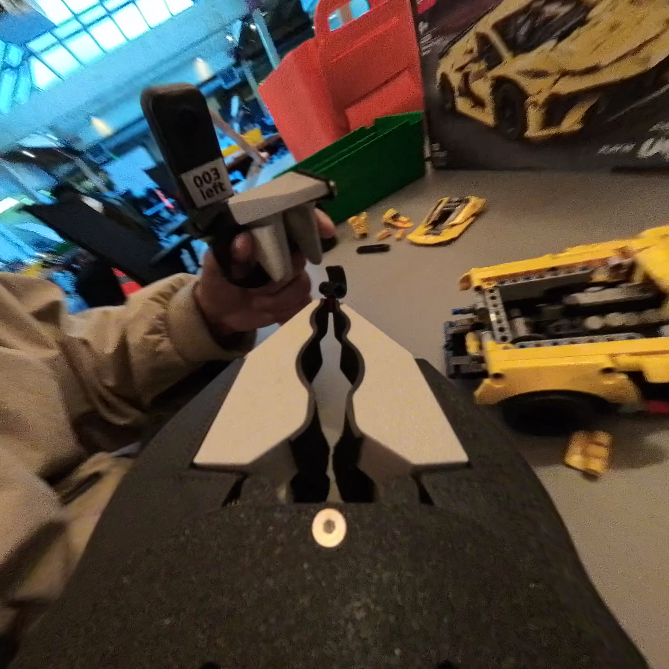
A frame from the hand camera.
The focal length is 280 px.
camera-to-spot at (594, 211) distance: 29.4 cm.
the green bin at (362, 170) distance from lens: 51.2 cm.
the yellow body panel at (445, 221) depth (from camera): 39.8 cm.
